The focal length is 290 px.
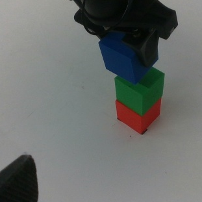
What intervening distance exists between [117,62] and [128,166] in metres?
0.169

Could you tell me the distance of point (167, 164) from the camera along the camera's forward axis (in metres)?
0.432

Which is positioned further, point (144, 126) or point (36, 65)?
point (36, 65)

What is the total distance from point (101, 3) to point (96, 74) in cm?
28.6

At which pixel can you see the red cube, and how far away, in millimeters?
(137,117), 431 millimeters

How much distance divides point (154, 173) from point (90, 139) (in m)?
0.113

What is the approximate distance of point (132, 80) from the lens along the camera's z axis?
356mm

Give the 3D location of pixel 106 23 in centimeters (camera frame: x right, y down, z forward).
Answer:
(0.6, -7.5, 28.4)

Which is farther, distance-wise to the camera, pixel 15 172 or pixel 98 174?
pixel 98 174

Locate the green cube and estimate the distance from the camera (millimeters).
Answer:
(140, 91), 383 millimeters

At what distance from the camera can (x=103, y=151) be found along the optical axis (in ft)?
1.498

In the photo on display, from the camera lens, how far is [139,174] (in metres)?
0.428

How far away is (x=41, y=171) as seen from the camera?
17.71 inches

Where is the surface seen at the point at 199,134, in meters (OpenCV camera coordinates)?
(0.153, 0.052, 0.453)

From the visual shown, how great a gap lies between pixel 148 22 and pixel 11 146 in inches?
12.44

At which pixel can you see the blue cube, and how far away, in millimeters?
[124,56], 328 millimeters

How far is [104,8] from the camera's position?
27.0 cm

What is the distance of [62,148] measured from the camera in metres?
0.467

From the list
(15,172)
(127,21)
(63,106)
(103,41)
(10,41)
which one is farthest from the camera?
(10,41)

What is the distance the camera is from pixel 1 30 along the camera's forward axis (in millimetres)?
652
